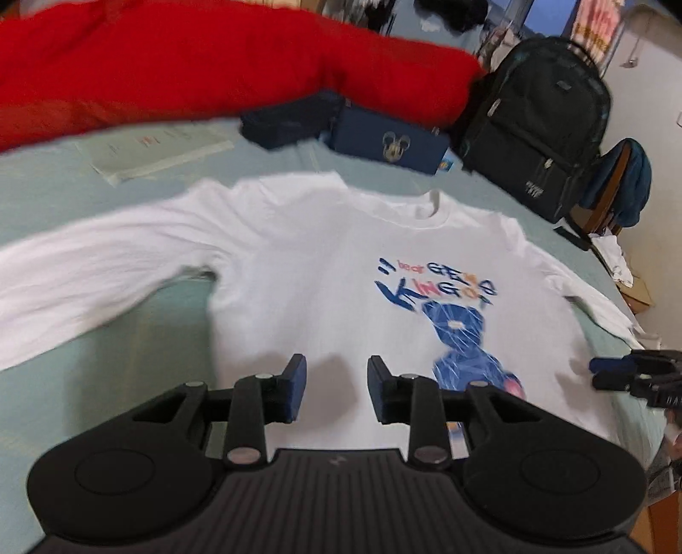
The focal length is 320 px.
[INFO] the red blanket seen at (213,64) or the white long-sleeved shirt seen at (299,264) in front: the white long-sleeved shirt
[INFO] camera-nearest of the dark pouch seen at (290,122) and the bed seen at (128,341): the bed
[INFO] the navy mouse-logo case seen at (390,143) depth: 17.9 inches
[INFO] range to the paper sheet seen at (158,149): 13.1 inches
